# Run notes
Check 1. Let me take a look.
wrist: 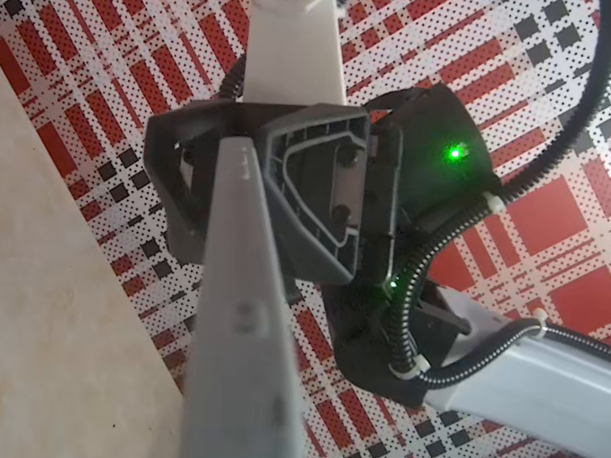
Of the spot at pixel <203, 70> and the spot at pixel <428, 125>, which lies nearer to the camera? the spot at pixel <428, 125>
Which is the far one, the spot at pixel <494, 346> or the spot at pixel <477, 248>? the spot at pixel <477, 248>
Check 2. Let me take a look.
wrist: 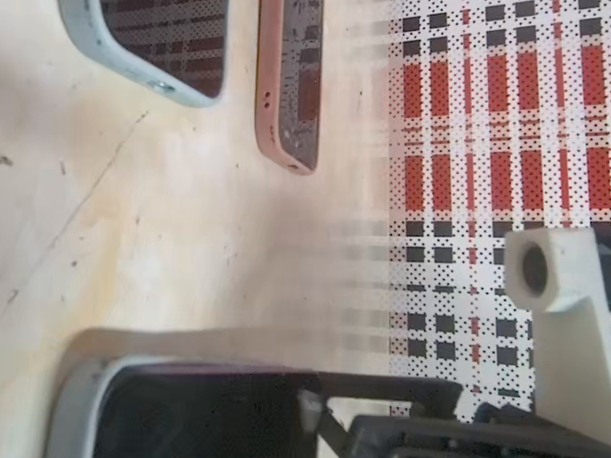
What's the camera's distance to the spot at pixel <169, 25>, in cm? 14.7 cm
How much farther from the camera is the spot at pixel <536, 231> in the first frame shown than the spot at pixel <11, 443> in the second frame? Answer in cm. 58.7 cm
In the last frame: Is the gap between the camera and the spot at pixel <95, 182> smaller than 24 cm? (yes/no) yes
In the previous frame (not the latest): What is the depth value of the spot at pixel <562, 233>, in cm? 69.5 cm
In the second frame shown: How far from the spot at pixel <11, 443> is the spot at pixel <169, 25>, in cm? 10.5 cm
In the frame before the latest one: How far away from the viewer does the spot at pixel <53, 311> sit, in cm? 48.6 cm
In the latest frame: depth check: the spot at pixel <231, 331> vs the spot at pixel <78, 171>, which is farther the spot at pixel <231, 331>
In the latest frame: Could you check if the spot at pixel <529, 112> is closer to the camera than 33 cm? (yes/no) no
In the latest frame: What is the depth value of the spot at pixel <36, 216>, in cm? 11.2 cm
